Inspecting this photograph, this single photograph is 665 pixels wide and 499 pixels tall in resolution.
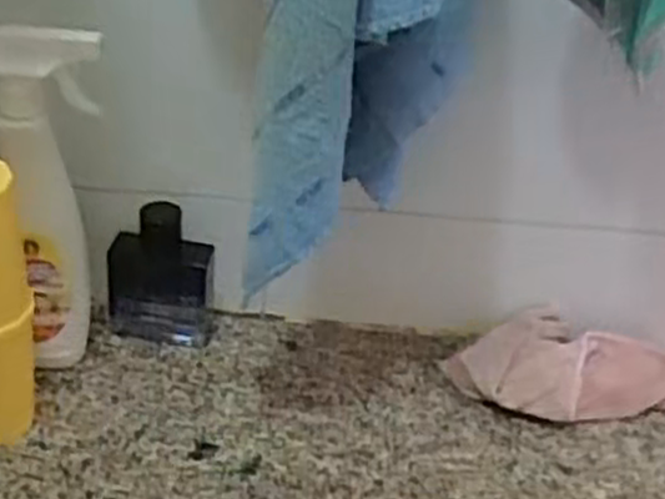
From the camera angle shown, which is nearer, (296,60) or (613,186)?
(296,60)

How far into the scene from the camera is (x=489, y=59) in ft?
2.29

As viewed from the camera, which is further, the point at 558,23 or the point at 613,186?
the point at 613,186

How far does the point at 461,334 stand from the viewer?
0.87 meters

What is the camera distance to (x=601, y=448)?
0.75m

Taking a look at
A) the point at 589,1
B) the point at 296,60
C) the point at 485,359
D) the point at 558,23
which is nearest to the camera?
the point at 296,60

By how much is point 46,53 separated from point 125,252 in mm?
193

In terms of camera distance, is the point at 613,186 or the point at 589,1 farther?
the point at 613,186

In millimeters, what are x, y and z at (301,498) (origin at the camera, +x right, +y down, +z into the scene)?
(-22, 173, 679)

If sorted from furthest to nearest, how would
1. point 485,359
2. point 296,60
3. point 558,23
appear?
point 485,359
point 558,23
point 296,60

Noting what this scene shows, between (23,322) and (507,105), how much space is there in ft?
1.26

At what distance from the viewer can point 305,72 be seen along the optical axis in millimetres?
573

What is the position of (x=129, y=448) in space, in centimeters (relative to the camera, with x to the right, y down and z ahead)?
(-14.8, 14.5, 70.0)

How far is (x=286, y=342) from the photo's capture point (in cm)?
82.3

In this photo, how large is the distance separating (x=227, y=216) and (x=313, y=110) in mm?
222

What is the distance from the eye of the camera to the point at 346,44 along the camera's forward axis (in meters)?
0.57

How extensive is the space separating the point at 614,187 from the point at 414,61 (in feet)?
0.84

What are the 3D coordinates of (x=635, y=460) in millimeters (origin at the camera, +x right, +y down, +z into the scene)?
(223, 157, 748)

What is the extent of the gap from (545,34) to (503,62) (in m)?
0.04

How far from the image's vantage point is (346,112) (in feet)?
1.97

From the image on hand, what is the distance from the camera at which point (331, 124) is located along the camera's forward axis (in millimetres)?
591

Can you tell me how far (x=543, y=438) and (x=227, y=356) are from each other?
25.5cm

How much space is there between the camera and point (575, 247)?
0.82 m
